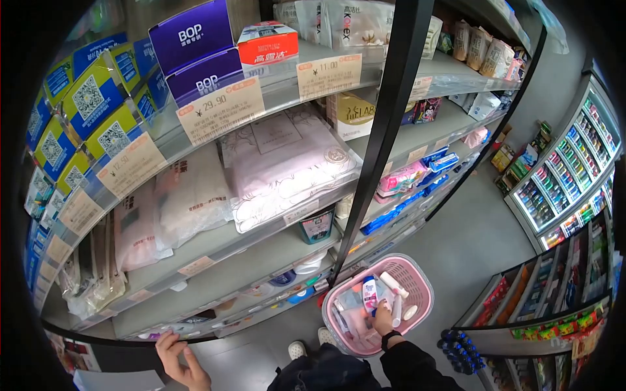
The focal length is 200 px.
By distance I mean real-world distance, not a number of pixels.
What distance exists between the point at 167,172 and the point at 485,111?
744mm

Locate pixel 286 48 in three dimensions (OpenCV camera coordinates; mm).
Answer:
(-28, -117, 115)

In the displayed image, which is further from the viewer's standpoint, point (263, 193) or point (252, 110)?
point (263, 193)

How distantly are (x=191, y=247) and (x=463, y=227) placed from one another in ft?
5.525

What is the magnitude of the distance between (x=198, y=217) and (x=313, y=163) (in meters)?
0.168

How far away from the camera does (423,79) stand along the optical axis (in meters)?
0.171

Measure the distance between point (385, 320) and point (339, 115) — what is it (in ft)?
2.080

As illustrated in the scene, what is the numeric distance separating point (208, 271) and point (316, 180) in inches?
15.15

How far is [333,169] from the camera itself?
25.5 centimetres

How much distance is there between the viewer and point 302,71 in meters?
0.113

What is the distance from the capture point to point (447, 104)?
1.477 ft

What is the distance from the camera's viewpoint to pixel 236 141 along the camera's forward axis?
0.971 feet

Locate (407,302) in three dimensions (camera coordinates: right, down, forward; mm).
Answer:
(391, 459, 797)

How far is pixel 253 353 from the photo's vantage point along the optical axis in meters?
1.089

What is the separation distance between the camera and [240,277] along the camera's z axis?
17.83 inches

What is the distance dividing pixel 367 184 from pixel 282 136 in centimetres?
14.5

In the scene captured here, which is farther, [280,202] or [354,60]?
[280,202]

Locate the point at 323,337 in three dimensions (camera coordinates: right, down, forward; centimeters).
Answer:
(-0.1, 85.8, 109.4)

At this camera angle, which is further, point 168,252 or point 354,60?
point 168,252

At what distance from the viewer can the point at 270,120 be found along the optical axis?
316mm

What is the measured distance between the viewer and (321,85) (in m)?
0.130
